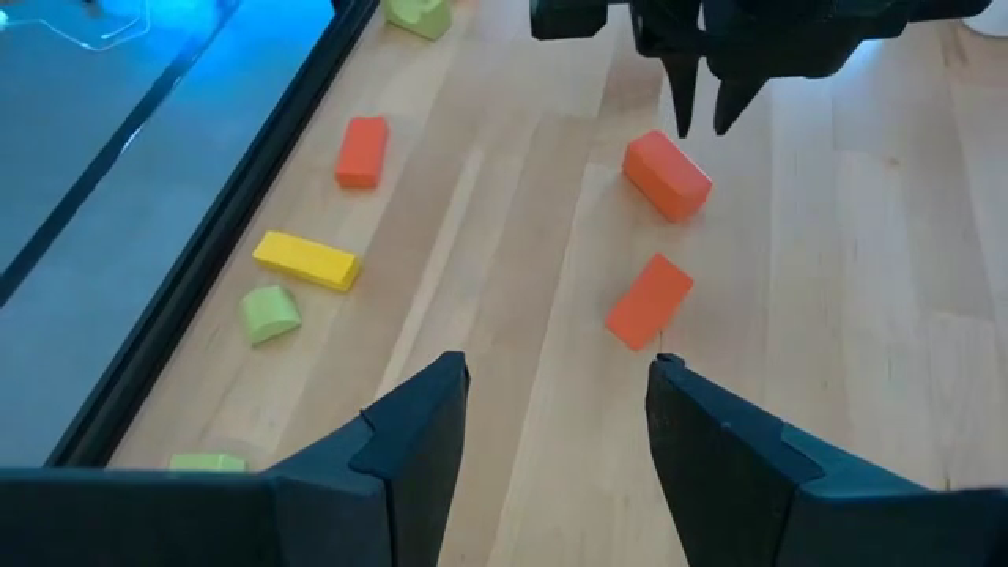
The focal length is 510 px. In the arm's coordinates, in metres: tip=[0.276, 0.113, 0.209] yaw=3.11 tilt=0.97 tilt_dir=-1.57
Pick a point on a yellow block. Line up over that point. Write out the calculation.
Yellow block: at (292, 254)
Spot straight below the gripper: (548, 544)
Offset right in the image ≈ -0.172 m
Offset up in the image ≈ 0.182 m
Image right, in the arm's axes = (cos(yaw), sin(yaw)) = (cos(3.11), sin(3.11)) = (-1.000, 0.032)
Image up, in the arm's axes = (-sin(yaw), cos(yaw)) = (-0.032, -1.000)
Move = offset right × image right + offset up × image up = -0.172 × (-1.000, 0.032) + 0.182 × (-0.032, -1.000) = (0.166, -0.188) m
Target = tip + move = (0.276, 0.113) + (0.166, -0.188) = (0.442, -0.075) m
Length of the move = √(0.166² + (-0.188)²) = 0.251 m
Lined up before moving (within 0.02 m)? 0.251 ≥ 0.02, so no
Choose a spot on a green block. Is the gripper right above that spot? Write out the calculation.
Green block: at (271, 317)
Spot straight below the gripper: (548, 544)
Offset right in the image ≈ -0.175 m
Offset up in the image ≈ 0.133 m
Image right, in the arm's axes = (cos(yaw), sin(yaw)) = (cos(3.11), sin(3.11)) = (-1.000, 0.032)
Image up, in the arm's axes = (-sin(yaw), cos(yaw)) = (-0.032, -1.000)
Move = offset right × image right + offset up × image up = -0.175 × (-1.000, 0.032) + 0.133 × (-0.032, -1.000) = (0.171, -0.139) m
Target = tip + move = (0.276, 0.113) + (0.171, -0.139) = (0.447, -0.026) m
Length of the move = √(0.171² + (-0.139)²) = 0.220 m
Lined up (within 0.02 m)? 0.220 ≥ 0.02, so no
